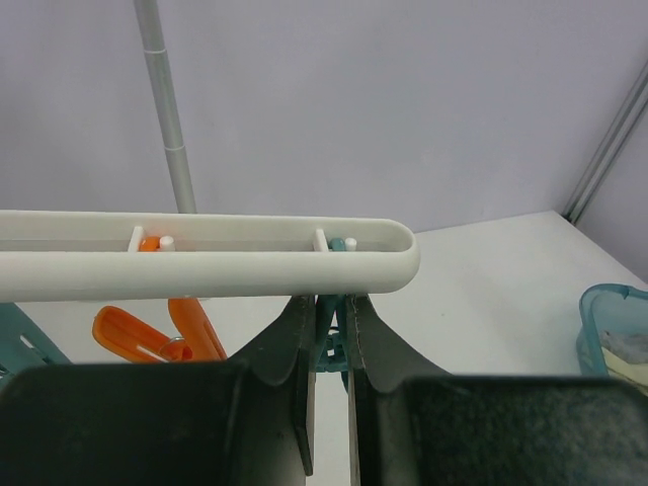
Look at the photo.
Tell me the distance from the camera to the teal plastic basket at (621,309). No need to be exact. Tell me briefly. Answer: That's 23 inches.
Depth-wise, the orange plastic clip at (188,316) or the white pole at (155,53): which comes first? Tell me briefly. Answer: Pretty sure it's the orange plastic clip.
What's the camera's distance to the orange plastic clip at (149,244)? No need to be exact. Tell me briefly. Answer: Depth: 4 inches.
